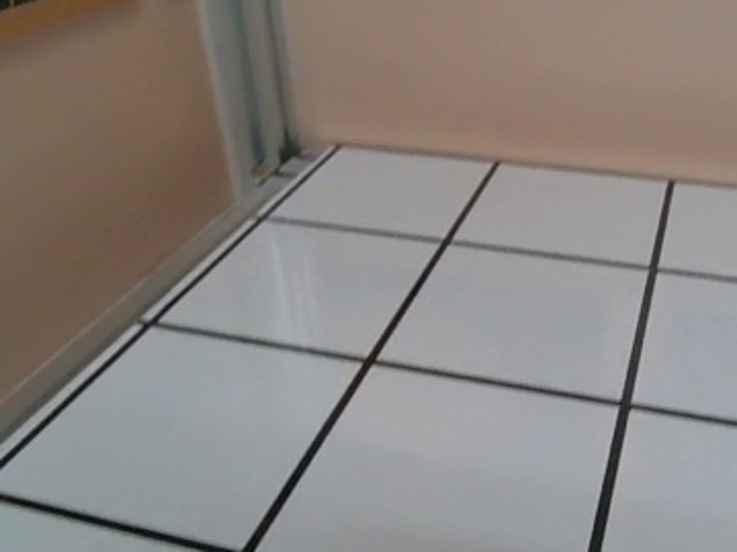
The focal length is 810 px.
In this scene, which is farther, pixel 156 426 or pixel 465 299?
pixel 465 299

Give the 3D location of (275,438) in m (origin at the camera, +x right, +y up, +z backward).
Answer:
(-0.032, -0.057, -0.284)

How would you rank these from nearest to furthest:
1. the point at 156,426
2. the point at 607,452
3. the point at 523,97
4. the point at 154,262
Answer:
the point at 607,452
the point at 156,426
the point at 154,262
the point at 523,97

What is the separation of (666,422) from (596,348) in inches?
1.91

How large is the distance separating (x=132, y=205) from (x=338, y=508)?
24.9 centimetres

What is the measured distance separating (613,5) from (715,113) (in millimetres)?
84

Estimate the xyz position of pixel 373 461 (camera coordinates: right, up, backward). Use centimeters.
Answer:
(0.2, -6.2, -26.9)

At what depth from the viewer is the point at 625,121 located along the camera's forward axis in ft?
1.552

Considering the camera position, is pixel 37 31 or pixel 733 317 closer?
pixel 733 317

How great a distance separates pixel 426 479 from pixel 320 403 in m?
0.056

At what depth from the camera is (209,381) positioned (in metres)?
0.317

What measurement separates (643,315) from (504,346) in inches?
2.48

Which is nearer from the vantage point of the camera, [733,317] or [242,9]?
[733,317]

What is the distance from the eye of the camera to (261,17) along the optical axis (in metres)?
0.517

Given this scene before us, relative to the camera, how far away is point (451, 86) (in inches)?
19.98

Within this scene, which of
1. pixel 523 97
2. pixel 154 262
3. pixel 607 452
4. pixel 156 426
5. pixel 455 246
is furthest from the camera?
pixel 523 97

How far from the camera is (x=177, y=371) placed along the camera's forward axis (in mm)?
324

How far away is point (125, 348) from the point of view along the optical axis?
340mm

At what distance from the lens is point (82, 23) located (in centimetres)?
41.8

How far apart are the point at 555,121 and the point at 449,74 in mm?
71

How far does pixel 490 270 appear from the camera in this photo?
370 mm

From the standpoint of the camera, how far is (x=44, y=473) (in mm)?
280

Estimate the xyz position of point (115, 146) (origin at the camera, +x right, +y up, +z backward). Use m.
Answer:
(-0.126, 0.065, -0.437)
